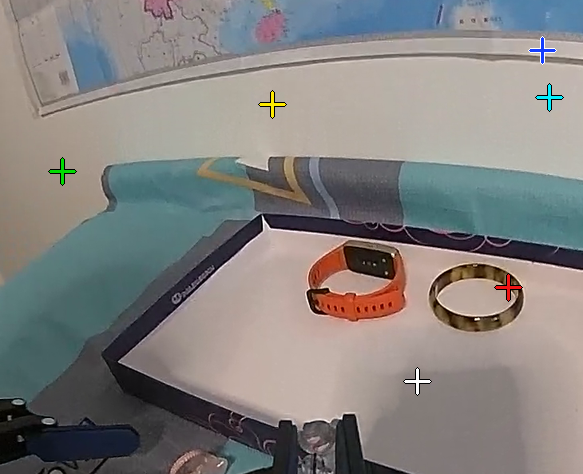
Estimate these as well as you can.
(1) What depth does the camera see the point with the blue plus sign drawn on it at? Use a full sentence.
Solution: As far as I can tell, the point with the blue plus sign drawn on it is 305 mm from the camera.
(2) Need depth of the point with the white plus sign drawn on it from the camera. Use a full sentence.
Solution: The estimated depth of the point with the white plus sign drawn on it from the camera is 252 mm.
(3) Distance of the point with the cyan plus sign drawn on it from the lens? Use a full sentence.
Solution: Along the camera's viewing axis, the point with the cyan plus sign drawn on it is 319 mm out.
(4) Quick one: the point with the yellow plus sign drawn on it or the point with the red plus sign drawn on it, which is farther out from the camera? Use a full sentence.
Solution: Measured from the camera, the farther of the point with the red plus sign drawn on it and the point with the yellow plus sign drawn on it is the point with the yellow plus sign drawn on it.
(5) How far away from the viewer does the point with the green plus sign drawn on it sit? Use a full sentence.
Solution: The point with the green plus sign drawn on it sits 782 mm from the camera.
